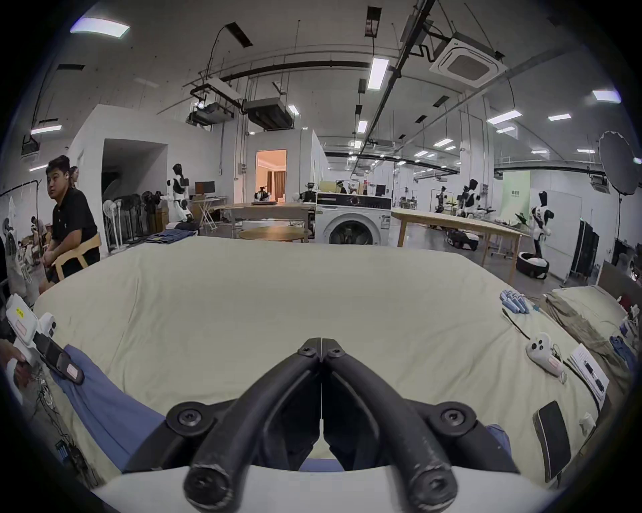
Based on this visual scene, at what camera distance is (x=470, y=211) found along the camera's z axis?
3156mm

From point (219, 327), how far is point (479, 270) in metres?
1.06

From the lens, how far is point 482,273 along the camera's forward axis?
2.247ft

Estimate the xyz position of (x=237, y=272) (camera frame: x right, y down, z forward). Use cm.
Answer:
(-28.6, 5.3, 60.9)

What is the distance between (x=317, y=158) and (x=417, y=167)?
3983 millimetres

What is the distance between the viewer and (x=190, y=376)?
211 mm

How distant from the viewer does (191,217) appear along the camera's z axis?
126.68 inches

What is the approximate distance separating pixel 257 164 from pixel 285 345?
6.97m

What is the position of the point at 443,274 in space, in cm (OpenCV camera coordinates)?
(49.7, 7.1, 66.6)

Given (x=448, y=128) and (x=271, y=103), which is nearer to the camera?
(x=271, y=103)

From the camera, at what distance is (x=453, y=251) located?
3.40 meters

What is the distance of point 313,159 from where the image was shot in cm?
611.6

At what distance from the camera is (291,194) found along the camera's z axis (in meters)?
6.14

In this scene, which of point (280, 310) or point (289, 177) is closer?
point (280, 310)

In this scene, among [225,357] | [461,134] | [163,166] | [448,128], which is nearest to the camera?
[225,357]

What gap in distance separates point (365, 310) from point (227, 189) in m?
6.35

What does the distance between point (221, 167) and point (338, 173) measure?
4.60m

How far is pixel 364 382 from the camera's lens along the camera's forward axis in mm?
71

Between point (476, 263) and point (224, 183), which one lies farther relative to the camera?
point (224, 183)

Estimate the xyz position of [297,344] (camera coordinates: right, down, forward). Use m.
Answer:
(-0.042, 0.158, 0.319)

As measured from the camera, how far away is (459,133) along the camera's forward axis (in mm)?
4895

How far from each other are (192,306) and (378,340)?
429mm

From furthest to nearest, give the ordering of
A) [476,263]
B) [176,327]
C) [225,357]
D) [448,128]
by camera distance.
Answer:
[448,128] → [476,263] → [176,327] → [225,357]
